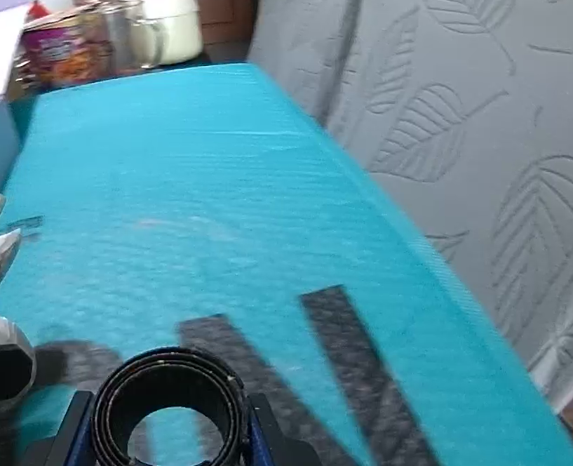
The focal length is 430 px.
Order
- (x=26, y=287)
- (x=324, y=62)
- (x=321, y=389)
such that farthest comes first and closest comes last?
(x=324, y=62)
(x=26, y=287)
(x=321, y=389)

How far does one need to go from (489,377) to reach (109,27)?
0.539 metres

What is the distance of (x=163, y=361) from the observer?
107mm

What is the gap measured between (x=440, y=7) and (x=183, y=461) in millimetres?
444

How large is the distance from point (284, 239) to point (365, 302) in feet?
0.202

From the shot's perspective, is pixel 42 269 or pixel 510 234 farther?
pixel 510 234

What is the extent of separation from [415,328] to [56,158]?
310 mm

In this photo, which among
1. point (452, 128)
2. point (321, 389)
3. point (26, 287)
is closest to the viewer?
point (321, 389)

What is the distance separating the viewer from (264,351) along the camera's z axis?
0.609 feet

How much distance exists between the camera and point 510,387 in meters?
0.165

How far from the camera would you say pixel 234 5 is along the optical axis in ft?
11.716

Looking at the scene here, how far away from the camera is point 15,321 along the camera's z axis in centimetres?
18.8

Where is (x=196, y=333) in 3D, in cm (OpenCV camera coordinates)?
(-4.1, 4.6, 19.2)

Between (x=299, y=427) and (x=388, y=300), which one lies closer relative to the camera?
(x=299, y=427)

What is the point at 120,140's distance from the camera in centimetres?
34.7

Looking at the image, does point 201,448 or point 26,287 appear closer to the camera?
point 201,448

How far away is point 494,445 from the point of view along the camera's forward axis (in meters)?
0.144

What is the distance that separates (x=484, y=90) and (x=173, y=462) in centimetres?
36.9

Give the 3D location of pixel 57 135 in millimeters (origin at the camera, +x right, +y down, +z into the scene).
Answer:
(-213, -100, 366)

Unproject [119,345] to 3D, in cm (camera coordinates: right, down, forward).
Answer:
(-7.6, 5.2, 18.2)

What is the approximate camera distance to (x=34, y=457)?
2.78 inches

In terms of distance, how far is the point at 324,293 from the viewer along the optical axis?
0.702 ft

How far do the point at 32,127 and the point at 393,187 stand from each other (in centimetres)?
36.9
